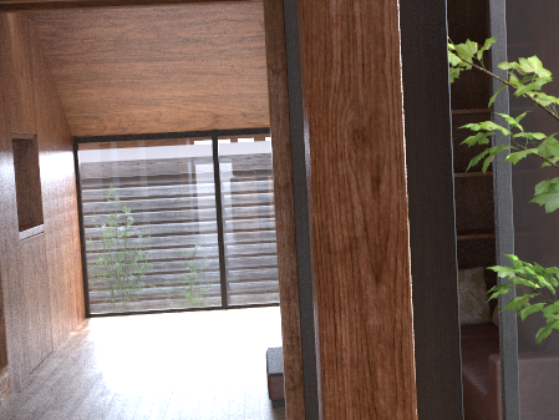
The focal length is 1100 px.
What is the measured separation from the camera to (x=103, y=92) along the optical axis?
8.97 m

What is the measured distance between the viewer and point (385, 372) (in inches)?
45.9

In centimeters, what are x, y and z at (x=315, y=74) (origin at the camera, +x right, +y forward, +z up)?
(4, 115, 14)

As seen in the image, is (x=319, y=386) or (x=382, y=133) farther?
(x=319, y=386)

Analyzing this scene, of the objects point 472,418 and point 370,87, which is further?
point 472,418

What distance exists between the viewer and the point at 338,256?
116 cm

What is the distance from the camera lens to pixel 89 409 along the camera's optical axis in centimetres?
605

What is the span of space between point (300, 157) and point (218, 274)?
6509 millimetres

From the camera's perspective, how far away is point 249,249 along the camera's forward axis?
31.6ft

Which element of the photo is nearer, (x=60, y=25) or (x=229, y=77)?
(x=60, y=25)

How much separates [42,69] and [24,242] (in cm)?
164

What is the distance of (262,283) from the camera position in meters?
9.65

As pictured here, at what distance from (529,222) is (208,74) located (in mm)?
5793

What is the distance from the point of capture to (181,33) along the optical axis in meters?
8.34

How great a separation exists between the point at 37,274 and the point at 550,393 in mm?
4985

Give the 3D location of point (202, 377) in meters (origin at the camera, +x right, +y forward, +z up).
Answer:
(-0.47, 6.74, -1.02)

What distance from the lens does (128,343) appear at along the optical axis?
814 centimetres

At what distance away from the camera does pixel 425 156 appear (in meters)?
1.21

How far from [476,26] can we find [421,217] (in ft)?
19.7

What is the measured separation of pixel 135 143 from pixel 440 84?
8483 millimetres

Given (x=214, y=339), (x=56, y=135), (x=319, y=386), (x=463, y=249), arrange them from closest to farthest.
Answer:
(x=319, y=386), (x=463, y=249), (x=214, y=339), (x=56, y=135)

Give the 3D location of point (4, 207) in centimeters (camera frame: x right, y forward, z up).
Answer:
(-166, 675, 1)

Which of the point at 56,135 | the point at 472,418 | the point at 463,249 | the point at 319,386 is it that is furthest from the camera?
the point at 56,135
